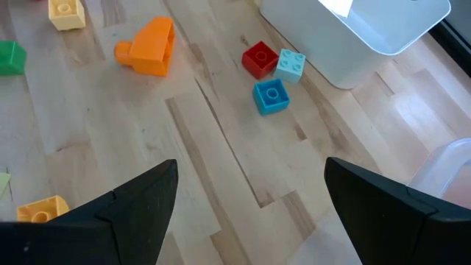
Suppose a detector swapped the horizontal pixel positions of the red block at (259, 57) and the orange brick at (144, 54), with x growing rightward. Would the x-value it gives the red block at (259, 57) be too large or too small? -> too small
Is it wrong to say the orange brick at (144, 54) isn't to the left of the light blue block at (288, 72)? -> yes
